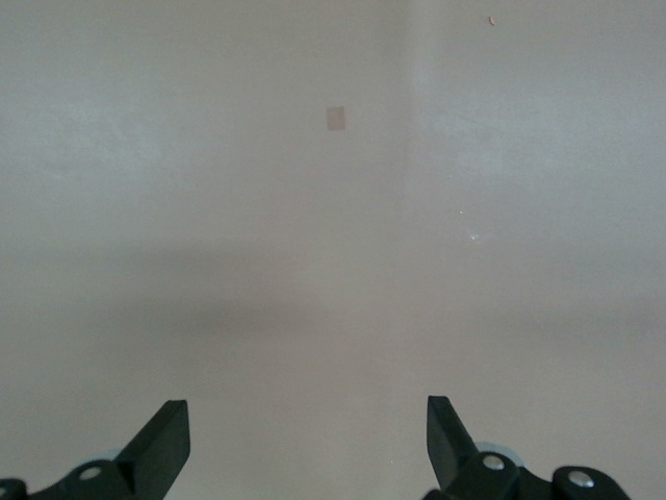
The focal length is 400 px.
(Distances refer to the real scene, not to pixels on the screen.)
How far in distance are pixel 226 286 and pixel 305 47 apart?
0.340m

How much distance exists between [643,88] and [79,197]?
77.0cm

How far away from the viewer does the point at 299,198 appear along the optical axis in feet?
1.813

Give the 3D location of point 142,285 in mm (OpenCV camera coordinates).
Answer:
(-280, 45, 578)

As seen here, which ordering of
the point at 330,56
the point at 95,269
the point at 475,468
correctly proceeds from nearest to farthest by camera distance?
the point at 475,468 < the point at 330,56 < the point at 95,269

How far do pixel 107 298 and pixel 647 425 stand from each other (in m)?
0.818

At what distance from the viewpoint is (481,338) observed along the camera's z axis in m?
0.580

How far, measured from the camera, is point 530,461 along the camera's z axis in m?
0.610

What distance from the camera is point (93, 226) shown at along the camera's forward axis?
0.565 meters

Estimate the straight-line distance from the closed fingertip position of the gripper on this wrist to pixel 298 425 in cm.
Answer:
48.8

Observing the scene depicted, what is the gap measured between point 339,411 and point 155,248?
359 millimetres

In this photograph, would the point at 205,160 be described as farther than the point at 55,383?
No

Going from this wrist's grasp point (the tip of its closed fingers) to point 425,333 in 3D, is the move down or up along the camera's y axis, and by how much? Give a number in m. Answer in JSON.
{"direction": "down", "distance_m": 0.052}

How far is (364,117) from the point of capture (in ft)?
1.749

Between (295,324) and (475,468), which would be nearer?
(475,468)

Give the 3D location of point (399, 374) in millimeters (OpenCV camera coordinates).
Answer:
(92, 176, 592)

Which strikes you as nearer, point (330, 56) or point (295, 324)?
point (330, 56)

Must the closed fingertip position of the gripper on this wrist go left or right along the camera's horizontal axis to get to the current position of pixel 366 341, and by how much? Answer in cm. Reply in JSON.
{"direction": "right", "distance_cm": 5.5}

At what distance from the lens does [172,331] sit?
0.589 meters

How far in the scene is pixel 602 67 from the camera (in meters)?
0.516

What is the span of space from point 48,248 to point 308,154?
396 mm

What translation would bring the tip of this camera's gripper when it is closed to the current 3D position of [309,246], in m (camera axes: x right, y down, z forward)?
(-0.027, -0.074, 0.399)

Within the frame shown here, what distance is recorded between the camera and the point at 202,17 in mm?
517

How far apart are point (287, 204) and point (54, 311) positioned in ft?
1.248

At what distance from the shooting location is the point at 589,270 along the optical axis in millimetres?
560

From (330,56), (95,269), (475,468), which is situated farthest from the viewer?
(95,269)

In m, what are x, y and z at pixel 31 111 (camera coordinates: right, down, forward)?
(-0.412, -0.193, 0.541)
